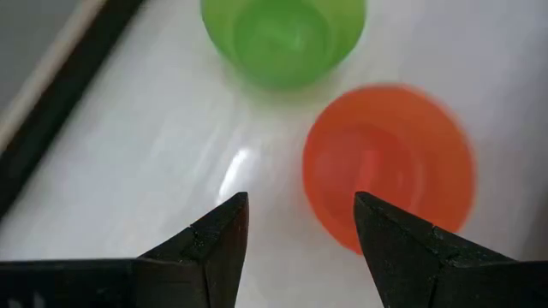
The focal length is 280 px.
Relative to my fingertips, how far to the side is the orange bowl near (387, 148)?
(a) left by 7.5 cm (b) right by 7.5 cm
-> (b) right by 7.5 cm
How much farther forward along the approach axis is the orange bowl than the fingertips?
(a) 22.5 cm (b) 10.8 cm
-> (b) 10.8 cm
